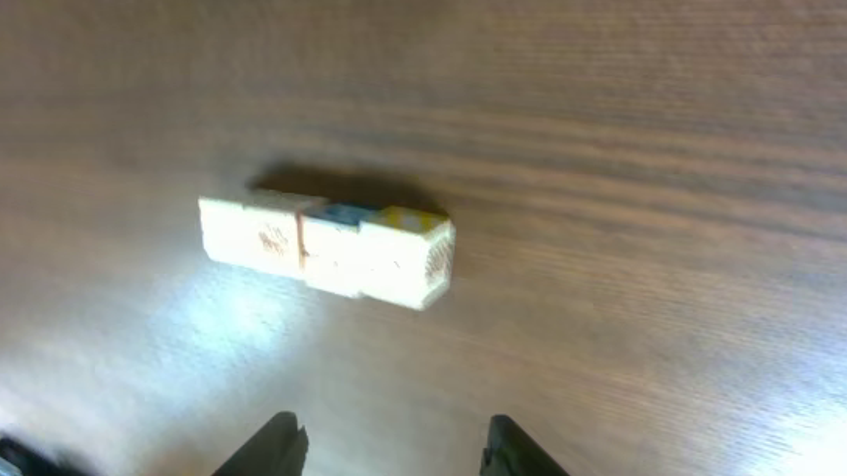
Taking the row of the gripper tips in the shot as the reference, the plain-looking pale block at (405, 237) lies above it.
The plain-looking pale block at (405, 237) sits 114 mm from the gripper's fingertips.
